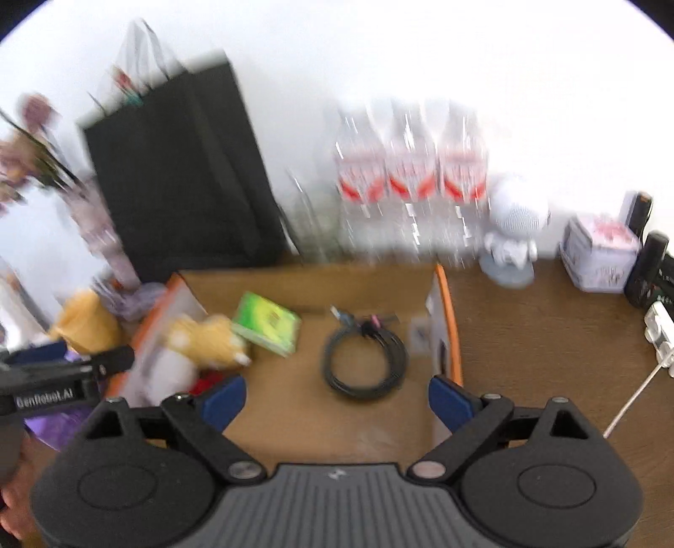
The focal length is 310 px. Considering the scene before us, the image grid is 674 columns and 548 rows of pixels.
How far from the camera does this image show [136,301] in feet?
1.44

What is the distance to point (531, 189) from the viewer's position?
303 millimetres

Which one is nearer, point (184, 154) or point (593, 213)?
point (184, 154)

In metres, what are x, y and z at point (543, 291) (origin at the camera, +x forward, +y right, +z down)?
(0.356, 0.274, -0.018)

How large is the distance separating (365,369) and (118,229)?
431mm

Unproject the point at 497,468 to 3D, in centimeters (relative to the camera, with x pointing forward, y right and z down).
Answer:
(5.3, 3.3, 3.4)

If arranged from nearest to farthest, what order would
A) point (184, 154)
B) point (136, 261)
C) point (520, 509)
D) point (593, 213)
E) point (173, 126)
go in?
point (520, 509) < point (173, 126) < point (184, 154) < point (593, 213) < point (136, 261)

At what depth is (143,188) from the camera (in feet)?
1.12

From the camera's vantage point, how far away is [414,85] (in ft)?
0.95

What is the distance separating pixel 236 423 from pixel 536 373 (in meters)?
0.32

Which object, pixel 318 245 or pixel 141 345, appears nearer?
pixel 141 345

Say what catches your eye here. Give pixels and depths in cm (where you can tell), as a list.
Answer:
- coiled black cable (365, 364)
- small tin (600, 253): 29.8 cm
- white figurine (512, 236): 33.6 cm
- power strip (661, 333)

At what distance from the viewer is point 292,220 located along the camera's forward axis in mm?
426

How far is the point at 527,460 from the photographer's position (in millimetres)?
53

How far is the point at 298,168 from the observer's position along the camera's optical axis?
407mm

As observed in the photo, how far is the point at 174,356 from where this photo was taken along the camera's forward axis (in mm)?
302

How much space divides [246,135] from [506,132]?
33.1cm

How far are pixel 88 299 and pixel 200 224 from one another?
0.24 m
